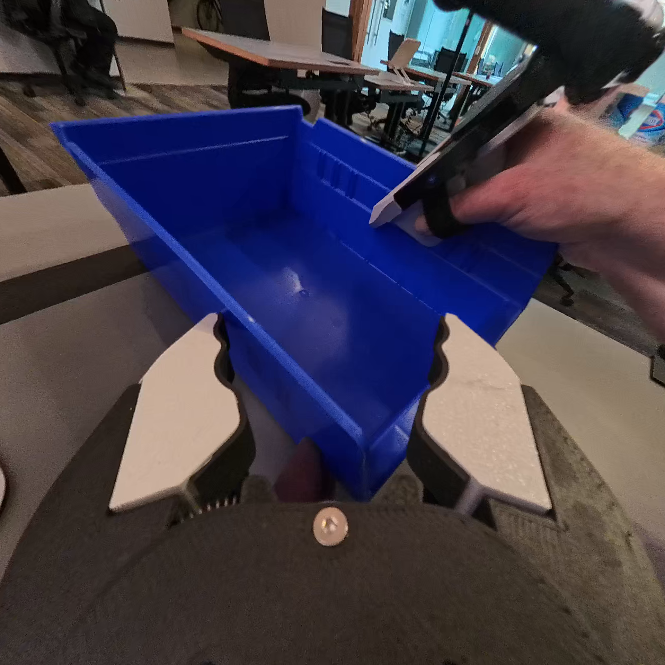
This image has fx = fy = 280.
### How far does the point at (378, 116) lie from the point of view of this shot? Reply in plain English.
Somewhere near 399.0 cm.

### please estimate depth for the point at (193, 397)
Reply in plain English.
About 7.9 cm from the camera.

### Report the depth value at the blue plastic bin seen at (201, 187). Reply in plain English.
26.4 cm, roughly.

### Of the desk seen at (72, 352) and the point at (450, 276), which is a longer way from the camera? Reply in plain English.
The point at (450, 276).

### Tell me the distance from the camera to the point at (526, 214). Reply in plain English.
16.7 cm, roughly.

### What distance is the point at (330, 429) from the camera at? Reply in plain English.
It's 10.9 cm away.

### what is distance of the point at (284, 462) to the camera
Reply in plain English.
Close to 16.7 cm.

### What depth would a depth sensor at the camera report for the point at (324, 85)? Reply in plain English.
Roughly 189.5 cm from the viewpoint.

